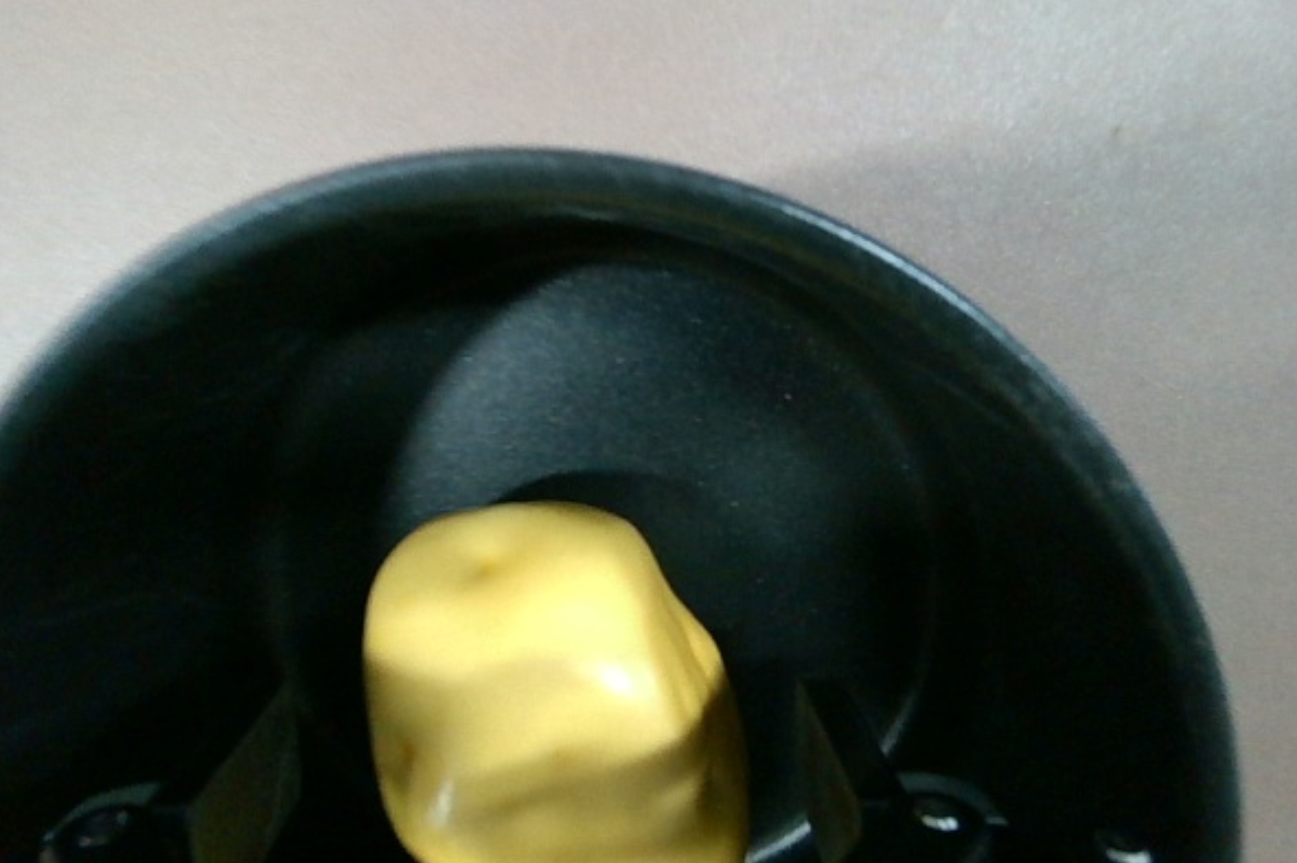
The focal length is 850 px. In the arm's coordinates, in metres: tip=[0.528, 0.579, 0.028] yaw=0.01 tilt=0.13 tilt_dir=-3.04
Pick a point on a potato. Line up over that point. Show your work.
Potato: at (557, 721)
Spot straight below the gripper: (547, 693)
Offset right in the picture ≈ 0.006 m
Offset up in the picture ≈ 0.008 m, after correcting for the viewing angle (in raw pixels, the point is below the landing spot)
Picture right, in the arm's axes = (cos(yaw), sin(yaw)) = (cos(0.01), sin(0.01)) = (1.000, 0.010)
Picture up, in the arm's axes = (-sin(yaw), cos(yaw)) = (-0.010, 1.000)
Move = offset right · picture right + offset up · picture up = 0.006 · (1.000, 0.010) + 0.008 · (-0.010, 1.000) = (0.006, 0.008) m
Goal = tip + move = (0.528, 0.579) + (0.006, 0.008) = (0.534, 0.587) m
Distance to move = √(0.006² + 0.008²) = 0.010 m
Lined up before the move (within 0.02 m)? 0.010 < 0.02, so yes
